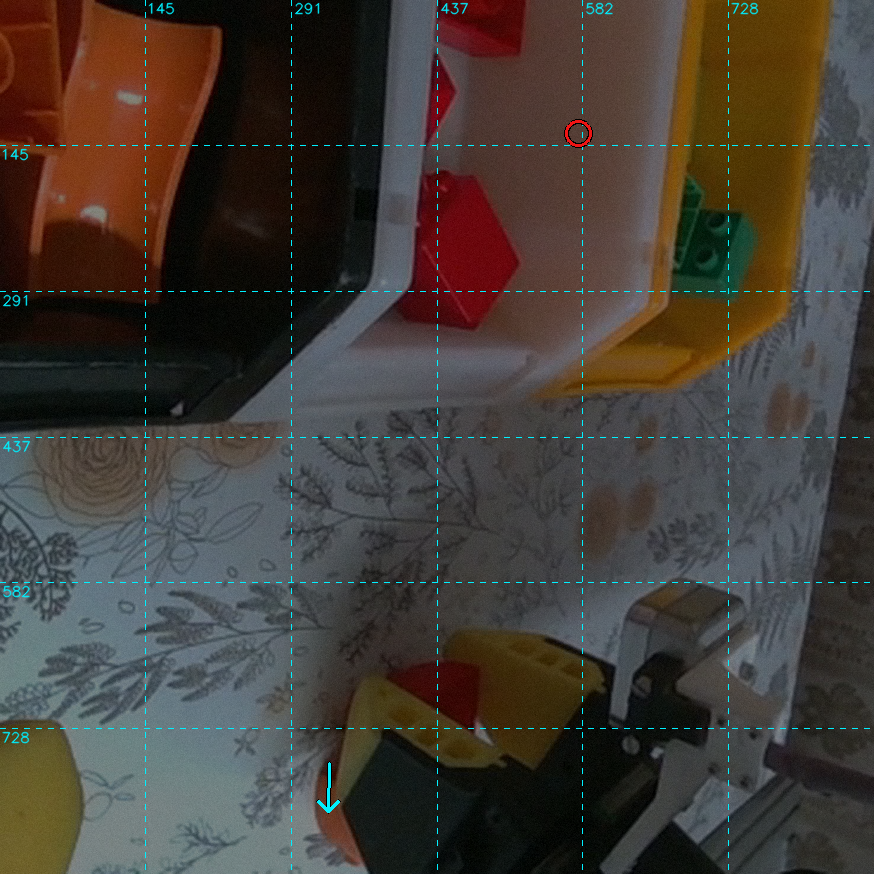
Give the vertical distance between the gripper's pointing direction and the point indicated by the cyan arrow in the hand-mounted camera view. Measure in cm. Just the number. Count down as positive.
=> +19.8
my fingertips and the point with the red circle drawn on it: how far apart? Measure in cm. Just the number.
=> 24.5
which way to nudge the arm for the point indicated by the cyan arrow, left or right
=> left
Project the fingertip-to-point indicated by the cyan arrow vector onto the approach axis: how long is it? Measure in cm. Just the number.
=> 16.4
